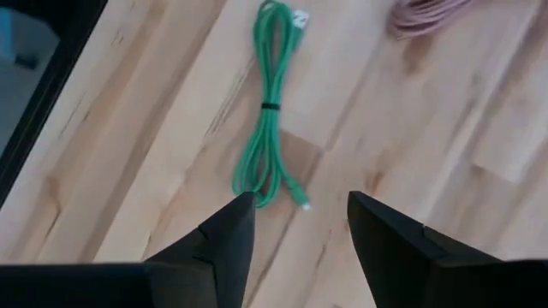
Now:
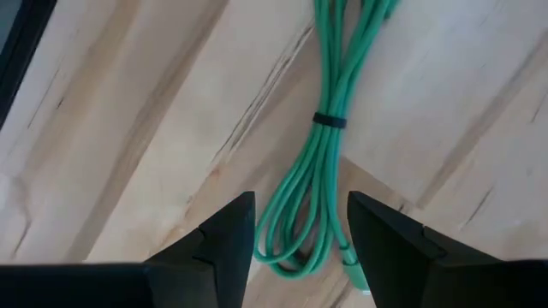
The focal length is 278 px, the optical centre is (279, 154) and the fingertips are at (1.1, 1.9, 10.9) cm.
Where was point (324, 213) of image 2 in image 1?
[273, 164]
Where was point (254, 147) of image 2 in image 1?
[227, 130]
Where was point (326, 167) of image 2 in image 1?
[272, 136]
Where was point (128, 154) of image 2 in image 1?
[139, 147]
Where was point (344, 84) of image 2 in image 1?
[276, 84]
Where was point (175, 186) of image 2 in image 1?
[176, 163]
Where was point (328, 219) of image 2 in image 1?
[276, 166]
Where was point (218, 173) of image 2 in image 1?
[205, 150]
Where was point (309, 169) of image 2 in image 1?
[261, 139]
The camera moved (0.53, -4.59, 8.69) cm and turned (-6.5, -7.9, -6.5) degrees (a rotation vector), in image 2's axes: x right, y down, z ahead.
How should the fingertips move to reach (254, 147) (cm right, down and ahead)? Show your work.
Same point in image 1: (227, 130)
Lens distortion: small
With the camera's turn undone = (227, 130) rotated by (6.5, 7.9, 6.5) degrees = (270, 95)
Disparity in y = 95 - 147 = -52 px
Pixels from centre = 95 - 154 = -59 px
Depth = (focal length * move down - pixels from centre * move ahead) / disparity = (278 * (-4.59) - (-59) * 8.69) / (-52) = (-1276.02 - (-512.71)) / (-52) = -763.31 / (-52) = 14.7 cm
Right of the camera = (x - centre x) * depth / focal length = (254 - 279) * 14.7 / 278 = -1.3 cm
Down from the camera = (y - centre y) * depth / focal length = (147 - 154) * 14.7 / 278 = -0.4 cm
From the fingertips = (right, down, depth) - fingertips = (-1.3, -0.4, 14.7) - (1.1, 1.9, 10.9) = (-2.4, -2.3, 3.8) cm
If I closed now, would that point be between the fingertips? no
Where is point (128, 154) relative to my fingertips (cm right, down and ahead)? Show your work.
Same point in image 1: (139, 147)
Lens distortion: small
With the camera's turn undone = (139, 147) rotated by (6.5, 7.9, 6.5) degrees = (186, 103)
Disparity in x = 186 - 128 = 58 px
Pixels from centre = 186 - 279 = -93 px
Depth = (focal length * move right - pixels from centre * move ahead) / disparity = (278 * 0.53 - (-93) * 8.69) / 58 = (147.34 - (-808.17)) / 58 = 955.51 / 58 = 16.5 cm
Right of the camera = (x - centre x) * depth / focal length = (128 - 279) * 16.5 / 278 = -9.0 cm
Down from the camera = (y - centre y) * depth / focal length = (154 - 154) * 16.5 / 278 = 0.0 cm
From the fingertips = (right, down, depth) - fingertips = (-9.0, 0.0, 16.5) - (1.1, 1.9, 10.9) = (-10.1, -1.9, 5.6) cm
If I closed now, would that point be between the fingertips? no
